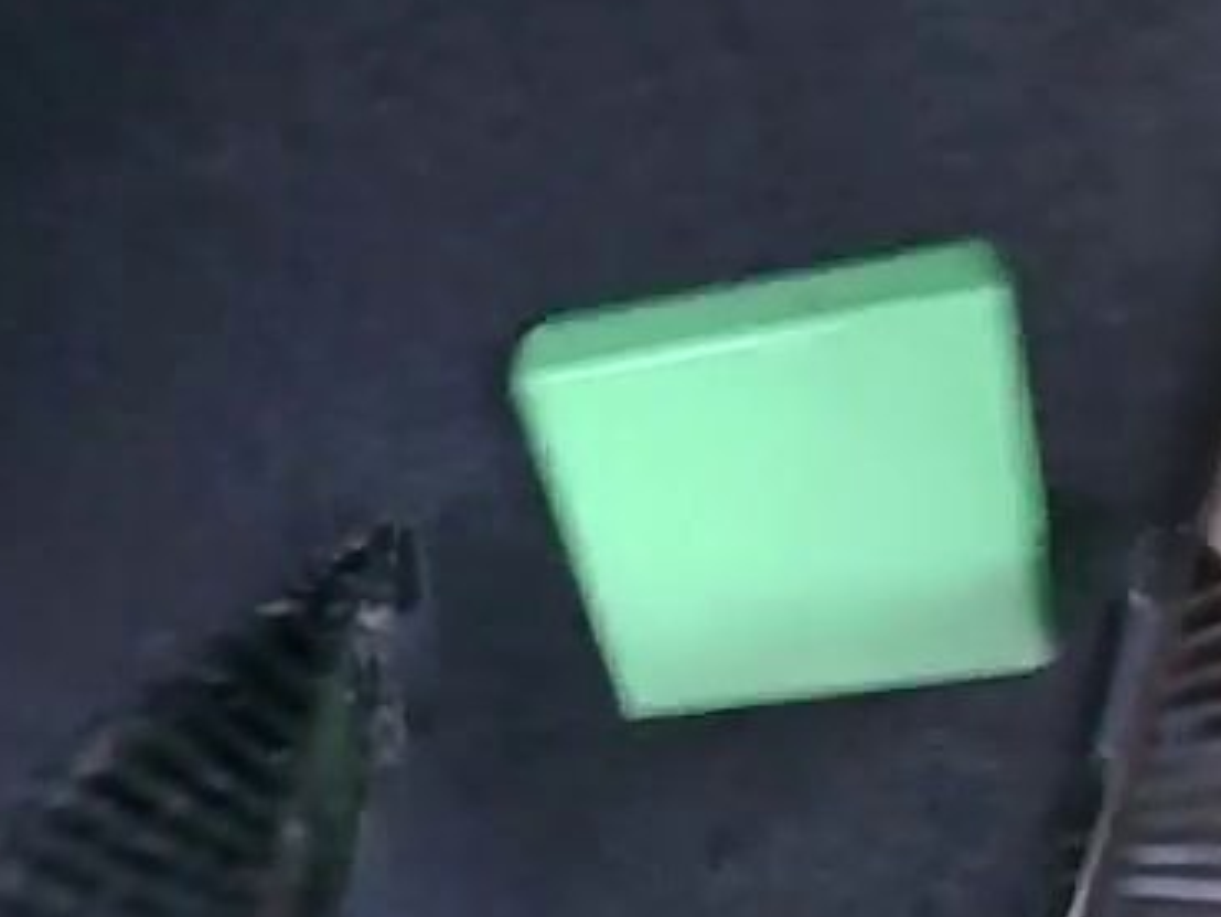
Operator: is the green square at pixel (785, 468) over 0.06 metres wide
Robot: No.
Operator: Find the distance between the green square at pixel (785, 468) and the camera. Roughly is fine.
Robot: Around 12 centimetres.
